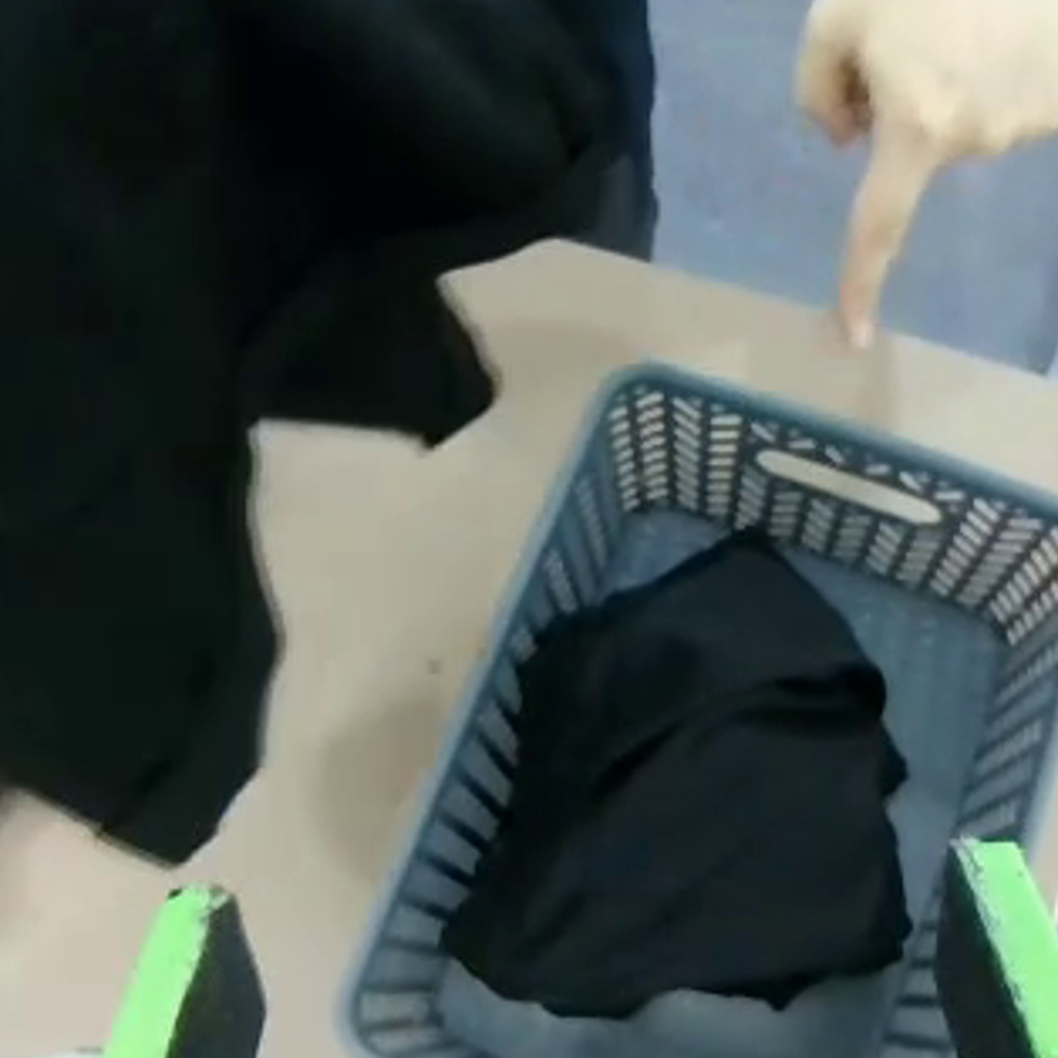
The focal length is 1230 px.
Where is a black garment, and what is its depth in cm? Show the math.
Location: (692, 840)
Opposite edges: (667, 572), (676, 990)
Size in the image = sqrt((676 - 667)**2 + (990 - 572)**2) = 418 px
Physical size ~ 16.3 cm
Distance = focal length * physical size / size in the image = 1230 * 16.3 / 418 = 48.0 cm
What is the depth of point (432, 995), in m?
0.525
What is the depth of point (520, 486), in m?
0.628
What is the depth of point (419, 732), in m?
0.586
